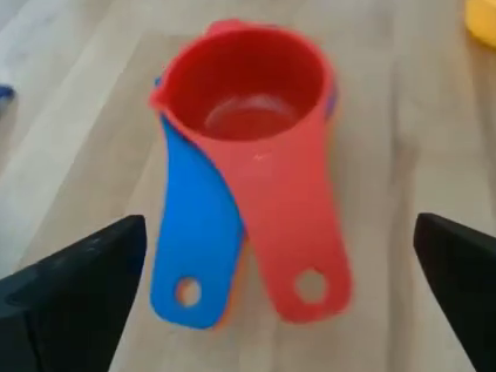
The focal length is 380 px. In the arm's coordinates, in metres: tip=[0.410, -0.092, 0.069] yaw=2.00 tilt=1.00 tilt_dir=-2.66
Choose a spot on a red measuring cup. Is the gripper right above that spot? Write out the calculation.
Red measuring cup: at (243, 95)
Where the gripper would land: (278, 279)
Error right in the picture ~ -0.014 m
Error up in the picture ~ 0.110 m
Picture right, in the arm's axes = (cos(yaw), sin(yaw)) = (cos(2.00), sin(2.00)) = (-0.416, 0.909)
Picture up, in the arm's axes = (-sin(yaw), cos(yaw)) = (-0.909, -0.416)
Move = error right * picture right + error up * picture up = -0.014 * (-0.416, 0.909) + 0.110 * (-0.909, -0.416) = (-0.094, -0.058) m
Target = tip + move = (0.410, -0.092) + (-0.094, -0.058) = (0.316, -0.150) m
Distance to move = sqrt((-0.094)**2 + (-0.058)**2) = 0.110 m
Lined up (within 0.02 m)? 0.110 >= 0.02, so no
